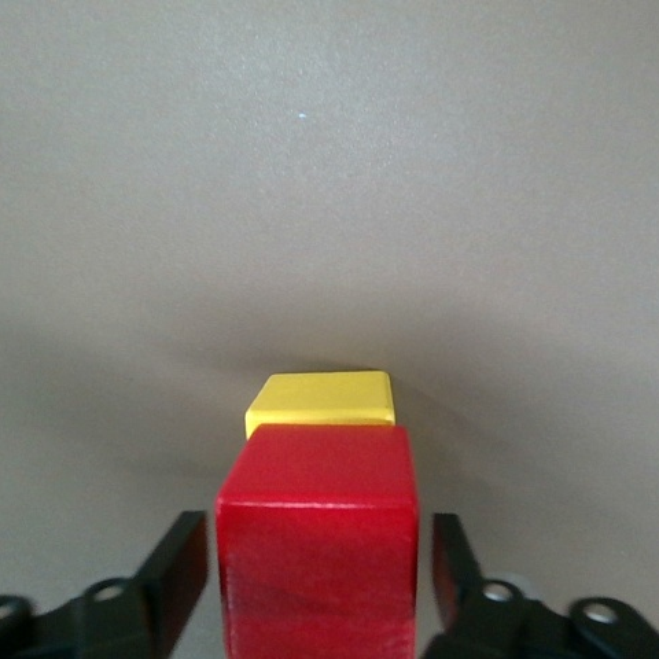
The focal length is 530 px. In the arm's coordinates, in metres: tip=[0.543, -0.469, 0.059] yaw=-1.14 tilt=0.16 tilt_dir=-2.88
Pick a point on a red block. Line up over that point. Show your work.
Red block: pixel (316, 500)
Going straight down, the gripper lands at: (319, 536)
Offset right in the image ≈ 0.003 m
Offset up in the image ≈ 0.028 m
Image right, in the arm's axes = (cos(yaw), sin(yaw)) = (cos(-1.14), sin(-1.14)) = (0.418, -0.909)
Image up, in the arm's axes = (-sin(yaw), cos(yaw)) = (0.909, 0.418)
Move = offset right * image right + offset up * image up = 0.003 * (0.418, -0.909) + 0.028 * (0.909, 0.418) = (0.027, 0.009) m
New position = tip + move = (0.543, -0.469) + (0.027, 0.009) = (0.570, -0.460) m
Distance to move = sqrt(0.027^2 + 0.009^2) = 0.028 m
Lined up before the move (within 0.02 m)? 0.028 >= 0.02, so no
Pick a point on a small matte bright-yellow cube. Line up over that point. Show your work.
Small matte bright-yellow cube: pixel (353, 397)
Going straight down, the gripper lands at: (319, 536)
Offset right in the image ≈ 0.011 m
Offset up in the image ≈ 0.033 m
Image right, in the arm's axes = (cos(yaw), sin(yaw)) = (cos(-1.14), sin(-1.14)) = (0.418, -0.909)
Image up, in the arm's axes = (-sin(yaw), cos(yaw)) = (0.909, 0.418)
Move = offset right * image right + offset up * image up = 0.011 * (0.418, -0.909) + 0.033 * (0.909, 0.418) = (0.035, 0.004) m
New position = tip + move = (0.543, -0.469) + (0.035, 0.004) = (0.578, -0.465) m
Distance to move = sqrt(0.035^2 + 0.004^2) = 0.035 m
Lined up before the move (within 0.02 m)? 0.035 >= 0.02, so no
